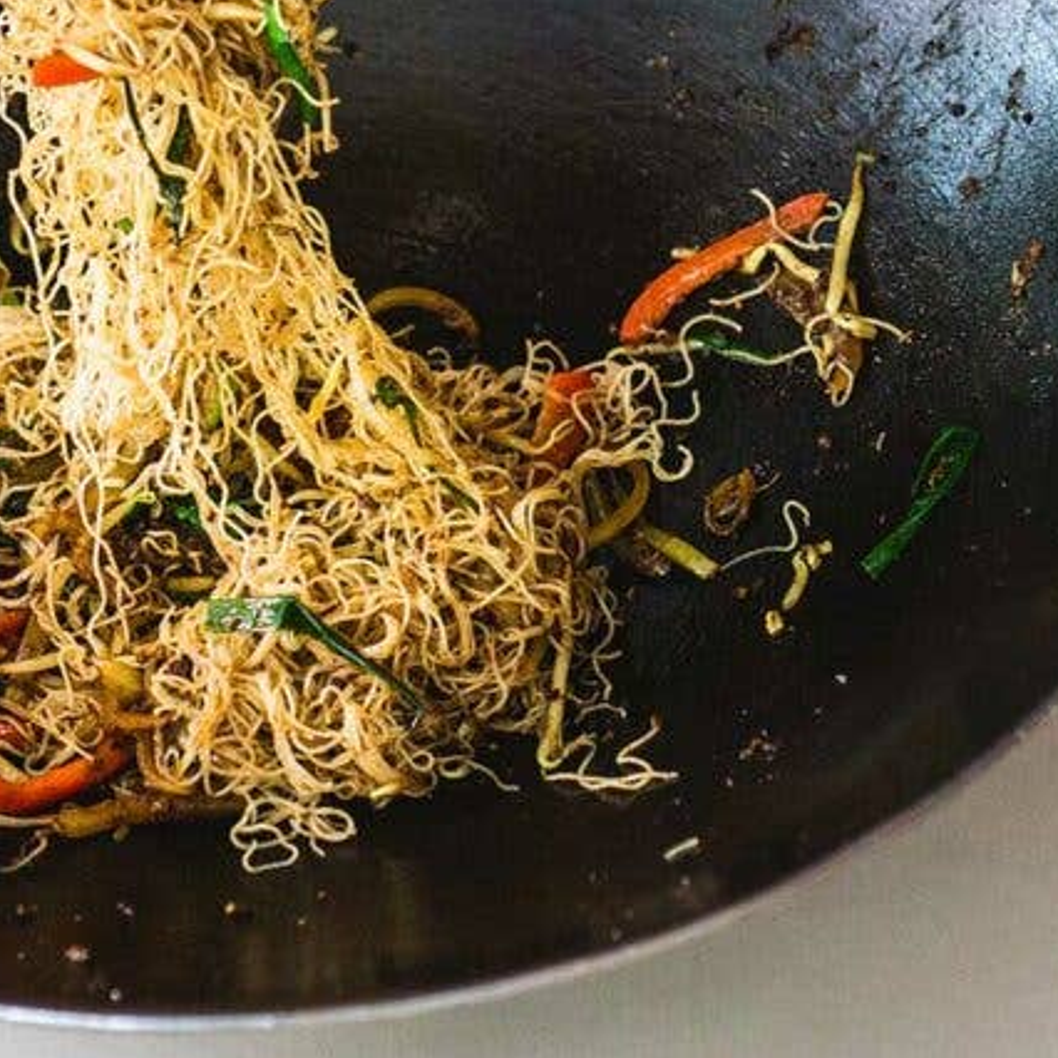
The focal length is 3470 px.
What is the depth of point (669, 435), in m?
0.818
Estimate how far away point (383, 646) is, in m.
0.769
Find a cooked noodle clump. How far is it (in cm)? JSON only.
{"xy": [249, 428], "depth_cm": 81.2}
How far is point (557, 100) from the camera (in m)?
0.858
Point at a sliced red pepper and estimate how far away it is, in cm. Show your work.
Position in the image: (714, 264)
Edges: (622, 326), (823, 194)
Size in the image = sqrt((823 - 622)^2 + (326 - 194)^2) = 240 px
Real size: about 5.7 cm
Depth = focal length * real size / size in the image = 3470 * 5.7 / 240 = 82.4 cm
